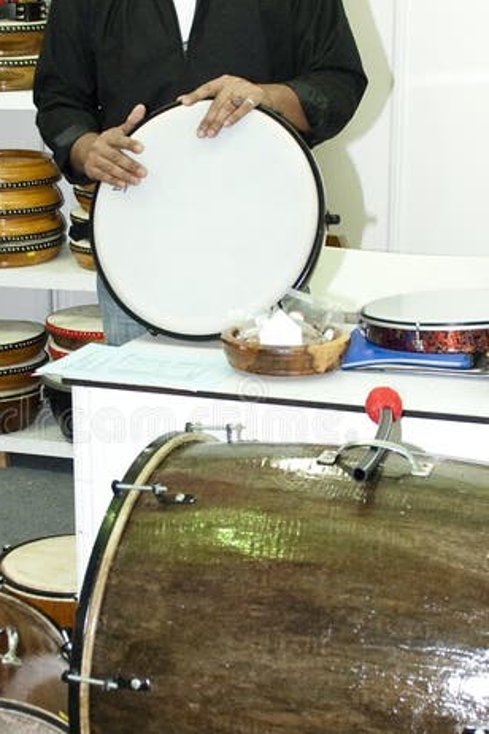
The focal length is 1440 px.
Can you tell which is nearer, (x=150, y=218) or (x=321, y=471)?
(x=321, y=471)

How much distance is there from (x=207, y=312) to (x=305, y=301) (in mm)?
167

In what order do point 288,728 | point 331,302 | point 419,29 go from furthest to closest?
point 419,29, point 331,302, point 288,728

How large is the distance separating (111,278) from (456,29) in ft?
5.65

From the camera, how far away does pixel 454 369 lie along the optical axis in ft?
7.11

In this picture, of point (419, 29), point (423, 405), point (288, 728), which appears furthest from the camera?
point (419, 29)

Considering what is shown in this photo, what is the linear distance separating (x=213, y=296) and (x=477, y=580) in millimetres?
870

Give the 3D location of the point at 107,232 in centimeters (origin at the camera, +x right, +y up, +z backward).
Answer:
(-23, 22, -236)

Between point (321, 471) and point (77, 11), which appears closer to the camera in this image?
point (321, 471)

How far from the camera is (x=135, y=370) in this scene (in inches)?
86.7

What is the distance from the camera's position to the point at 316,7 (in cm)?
275

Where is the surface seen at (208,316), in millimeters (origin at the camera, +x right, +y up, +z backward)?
(-58, 80, -2319)

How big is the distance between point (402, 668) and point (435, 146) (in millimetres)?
2467

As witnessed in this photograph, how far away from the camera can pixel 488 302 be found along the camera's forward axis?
7.38 feet

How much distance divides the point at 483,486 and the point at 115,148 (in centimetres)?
93

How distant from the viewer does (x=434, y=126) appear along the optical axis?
382 centimetres

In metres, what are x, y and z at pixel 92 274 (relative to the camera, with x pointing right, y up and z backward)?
(-0.40, 0.24, -3.76)

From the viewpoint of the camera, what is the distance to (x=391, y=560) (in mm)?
1613

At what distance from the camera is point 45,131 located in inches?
107

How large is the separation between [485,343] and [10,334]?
206 cm

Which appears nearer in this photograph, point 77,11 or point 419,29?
point 77,11

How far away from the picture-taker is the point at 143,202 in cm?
234

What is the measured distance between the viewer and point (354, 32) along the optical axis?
383cm
